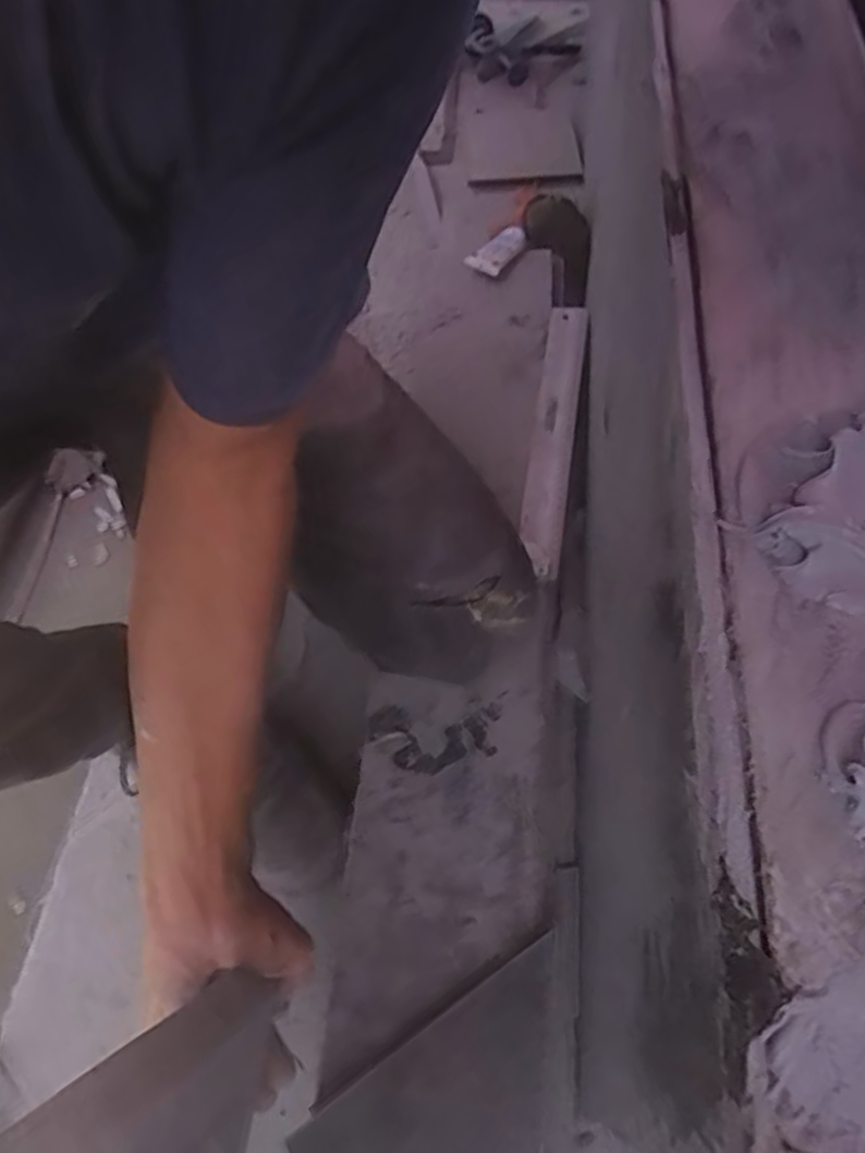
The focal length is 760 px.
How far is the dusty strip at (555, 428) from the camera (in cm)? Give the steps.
Endpoints: (567, 308), (536, 576)
Real size ≈ 26.6 cm
Size in pixels = sqrt((567 - 536)^2 + (576 - 308)^2) = 270 px
Distance = focal length * real size / size in pixels = 760 * 26.6 / 270 = 74.9 cm
